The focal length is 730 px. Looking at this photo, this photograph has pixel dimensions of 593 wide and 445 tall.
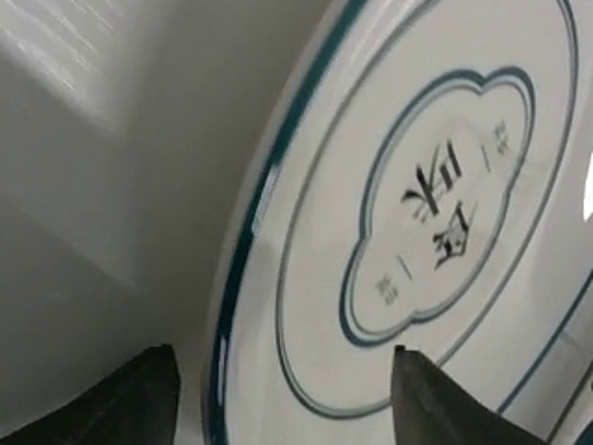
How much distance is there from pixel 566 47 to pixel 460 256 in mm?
71

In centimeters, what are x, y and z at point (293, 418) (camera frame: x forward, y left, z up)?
(19.4, 0.1, -5.3)

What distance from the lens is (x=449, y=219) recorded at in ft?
0.705

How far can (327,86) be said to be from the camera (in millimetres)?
149

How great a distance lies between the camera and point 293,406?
19.2 cm

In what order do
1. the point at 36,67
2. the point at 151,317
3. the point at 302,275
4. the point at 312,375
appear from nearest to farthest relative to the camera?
the point at 36,67
the point at 151,317
the point at 302,275
the point at 312,375

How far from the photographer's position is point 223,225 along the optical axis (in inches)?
5.76

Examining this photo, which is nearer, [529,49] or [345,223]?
[345,223]

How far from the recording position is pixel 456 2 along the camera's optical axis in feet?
0.560

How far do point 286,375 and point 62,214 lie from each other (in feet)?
0.277

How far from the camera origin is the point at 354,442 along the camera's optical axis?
22.8 centimetres

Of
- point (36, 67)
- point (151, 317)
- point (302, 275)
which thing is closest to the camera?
point (36, 67)

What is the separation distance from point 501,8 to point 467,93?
0.022 meters

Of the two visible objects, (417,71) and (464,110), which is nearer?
(417,71)

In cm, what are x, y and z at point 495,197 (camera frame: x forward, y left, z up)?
(23.1, -6.4, 0.8)

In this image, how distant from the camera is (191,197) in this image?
0.137 metres

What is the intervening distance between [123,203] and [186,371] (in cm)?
4.8

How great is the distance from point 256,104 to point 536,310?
21.1 centimetres

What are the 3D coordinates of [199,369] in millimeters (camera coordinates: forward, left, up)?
(160, 22, -33)

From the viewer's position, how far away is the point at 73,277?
0.125m

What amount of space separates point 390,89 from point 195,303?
0.212ft

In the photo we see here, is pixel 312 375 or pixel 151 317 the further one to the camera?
pixel 312 375

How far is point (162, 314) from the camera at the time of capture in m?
0.144
